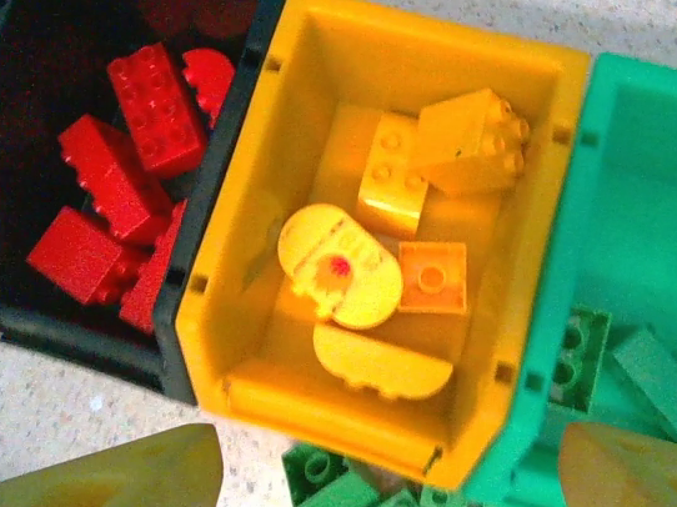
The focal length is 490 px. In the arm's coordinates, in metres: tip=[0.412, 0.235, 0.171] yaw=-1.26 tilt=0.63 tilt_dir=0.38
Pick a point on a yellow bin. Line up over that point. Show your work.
Yellow bin: at (349, 61)
Spot straight below the gripper: (404, 394)
Gap right in the picture ≈ -0.022 m
Gap up in the picture ≈ 0.146 m
Picture right, in the arm's axes = (cos(yaw), sin(yaw)) = (cos(-1.26), sin(-1.26)) = (0.306, -0.952)
Picture up, in the arm's axes = (-sin(yaw), cos(yaw)) = (0.952, 0.306)
Move = gap right × picture right + gap up × picture up = -0.022 × (0.306, -0.952) + 0.146 × (0.952, 0.306) = (0.132, 0.066) m
Target = tip + move = (0.412, 0.235) + (0.132, 0.066) = (0.544, 0.301) m
Length of the move = √(0.132² + 0.066²) = 0.148 m
Lined up already (within 0.02 m)? 0.148 ≥ 0.02, so no
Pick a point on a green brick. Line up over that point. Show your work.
Green brick: at (446, 502)
Spot straight below the gripper: (404, 394)
Gap right in the picture ≈ 0.018 m
Gap up in the picture ≈ -0.048 m
Picture right, in the arm's axes = (cos(yaw), sin(yaw)) = (cos(-1.26), sin(-1.26)) = (0.306, -0.952)
Picture up, in the arm's axes = (-sin(yaw), cos(yaw)) = (0.952, 0.306)
Move = gap right × picture right + gap up × picture up = 0.018 × (0.306, -0.952) + (-0.048) × (0.952, 0.306) = (-0.040, -0.032) m
Target = tip + move = (0.412, 0.235) + (-0.040, -0.032) = (0.372, 0.203) m
Length of the move = √((-0.040)² + (-0.032)²) = 0.051 m
Lined up already (within 0.02 m)? 0.051 ≥ 0.02, so no
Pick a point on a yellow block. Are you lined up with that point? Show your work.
Yellow block: at (471, 136)
Spot straight below the gripper: (404, 394)
Gap right in the picture ≈ 0.030 m
Gap up in the picture ≈ 0.108 m
Picture right, in the arm's axes = (cos(yaw), sin(yaw)) = (cos(-1.26), sin(-1.26)) = (0.306, -0.952)
Picture up, in the arm's axes = (-sin(yaw), cos(yaw)) = (0.952, 0.306)
Move = gap right × picture right + gap up × picture up = 0.030 × (0.306, -0.952) + 0.108 × (0.952, 0.306) = (0.112, 0.004) m
Target = tip + move = (0.412, 0.235) + (0.112, 0.004) = (0.524, 0.239) m
Length of the move = √(0.112² + 0.004²) = 0.112 m
Lined up (within 0.02 m)? 0.112 ≥ 0.02, so no
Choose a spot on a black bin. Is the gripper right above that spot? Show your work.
Black bin: at (60, 19)
Spot straight below the gripper: (404, 394)
Gap right in the picture ≈ -0.155 m
Gap up in the picture ≈ 0.171 m
Picture right, in the arm's axes = (cos(yaw), sin(yaw)) = (cos(-1.26), sin(-1.26)) = (0.306, -0.952)
Picture up, in the arm's axes = (-sin(yaw), cos(yaw)) = (0.952, 0.306)
Move = gap right × picture right + gap up × picture up = -0.155 × (0.306, -0.952) + 0.171 × (0.952, 0.306) = (0.115, 0.200) m
Target = tip + move = (0.412, 0.235) + (0.115, 0.200) = (0.527, 0.435) m
Length of the move = √(0.115² + 0.200²) = 0.231 m
Lined up (within 0.02 m)? 0.231 ≥ 0.02, so no
